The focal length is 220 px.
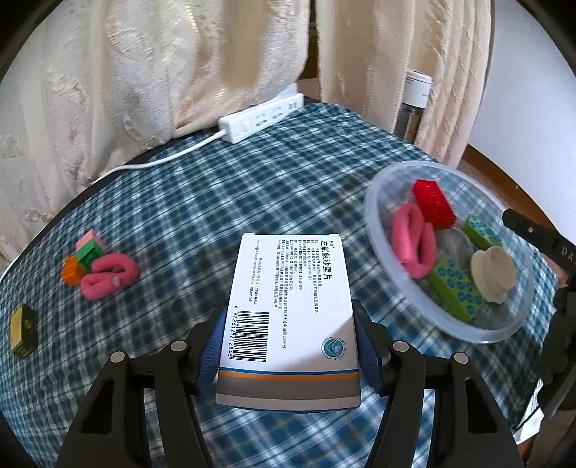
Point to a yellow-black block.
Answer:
[23, 329]

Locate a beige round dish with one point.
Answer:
(493,275)

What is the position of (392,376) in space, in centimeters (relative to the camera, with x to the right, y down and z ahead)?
(3.7, 4.7, 6.3)

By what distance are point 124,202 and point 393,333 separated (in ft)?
1.224

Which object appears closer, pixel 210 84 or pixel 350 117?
pixel 210 84

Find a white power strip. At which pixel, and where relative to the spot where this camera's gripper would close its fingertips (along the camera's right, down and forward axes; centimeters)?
[261,117], offset (-4.7, -25.4, 20.7)

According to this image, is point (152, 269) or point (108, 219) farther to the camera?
point (108, 219)

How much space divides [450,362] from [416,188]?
0.218m

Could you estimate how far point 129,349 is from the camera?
14.3 cm

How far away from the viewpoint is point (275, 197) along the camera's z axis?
0.244 m

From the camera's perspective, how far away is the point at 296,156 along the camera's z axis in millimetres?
296

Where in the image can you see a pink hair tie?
(412, 245)

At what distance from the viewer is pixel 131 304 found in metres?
0.171

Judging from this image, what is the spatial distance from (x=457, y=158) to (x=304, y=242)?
1.496m

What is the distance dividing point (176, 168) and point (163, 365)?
0.315 metres

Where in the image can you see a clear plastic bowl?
[374,202]

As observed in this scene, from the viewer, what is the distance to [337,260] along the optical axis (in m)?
0.126

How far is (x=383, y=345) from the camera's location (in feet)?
0.252

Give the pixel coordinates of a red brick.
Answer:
[434, 207]

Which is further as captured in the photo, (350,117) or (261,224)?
(350,117)

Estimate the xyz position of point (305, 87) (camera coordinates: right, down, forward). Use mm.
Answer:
(41, -387, 449)

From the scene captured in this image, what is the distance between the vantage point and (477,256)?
171 mm

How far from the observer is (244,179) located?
0.269 meters
